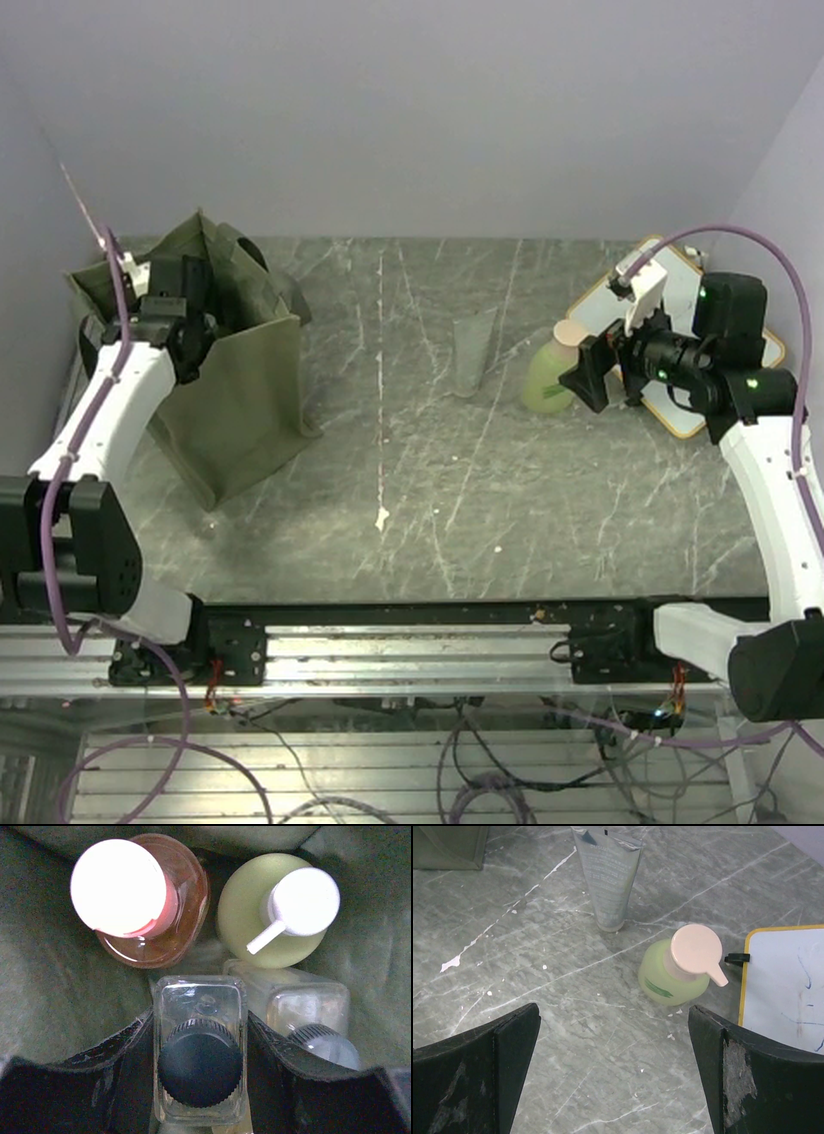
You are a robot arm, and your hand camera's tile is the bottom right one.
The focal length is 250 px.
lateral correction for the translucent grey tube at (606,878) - left 1.7 centimeters
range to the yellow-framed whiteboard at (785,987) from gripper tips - 31.0 centimeters
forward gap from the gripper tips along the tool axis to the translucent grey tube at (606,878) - 19.2 centimeters
